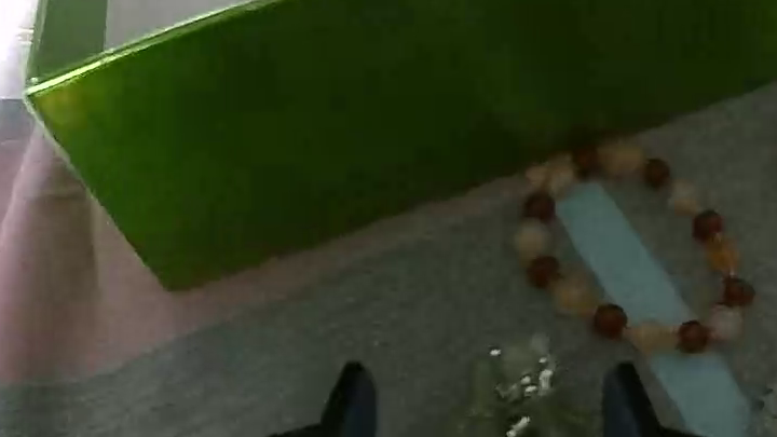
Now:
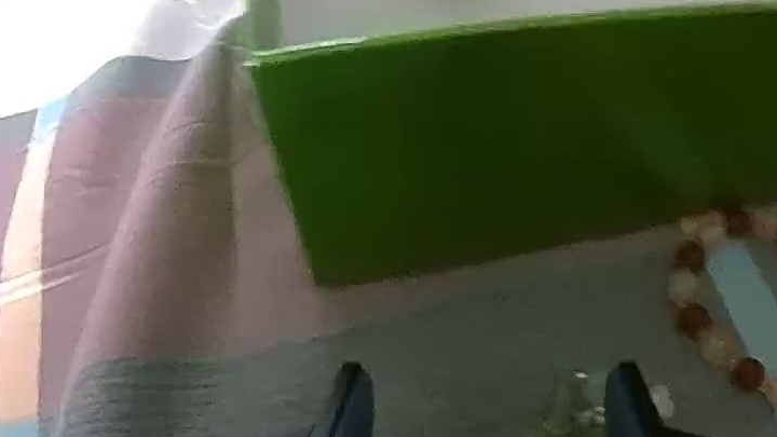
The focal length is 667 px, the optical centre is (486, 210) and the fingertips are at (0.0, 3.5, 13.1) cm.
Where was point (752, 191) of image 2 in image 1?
[607, 126]
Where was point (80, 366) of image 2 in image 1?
out of view
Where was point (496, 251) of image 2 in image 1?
[335, 230]
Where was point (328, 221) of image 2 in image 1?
[160, 228]
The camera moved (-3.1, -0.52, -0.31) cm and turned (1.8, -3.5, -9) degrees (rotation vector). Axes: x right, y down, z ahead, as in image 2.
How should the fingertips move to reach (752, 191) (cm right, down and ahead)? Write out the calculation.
Match in image 1: (607, 126)
Lens distortion: too large to triangulate
Estimated depth ≈ 17.6 cm
Right of the camera ≈ 7.5 cm
Down from the camera ≈ -0.5 cm
From the fingertips = (right, down, depth) - fingertips = (7.5, -0.5, 17.6) - (0.0, 3.5, 13.1) = (7.5, -4.0, 4.5) cm
Is that point where the fingertips would close? no
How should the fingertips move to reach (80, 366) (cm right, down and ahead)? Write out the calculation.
Match in image 1: out of view, so can't triangulate
Estimated depth ≈ 13.0 cm
Right of the camera ≈ -9.4 cm
Down from the camera ≈ 3.6 cm
From the fingertips = (right, down, depth) - fingertips = (-9.4, 3.6, 13.0) - (0.0, 3.5, 13.1) = (-9.4, 0.1, -0.1) cm
Is that point where the fingertips would close? no
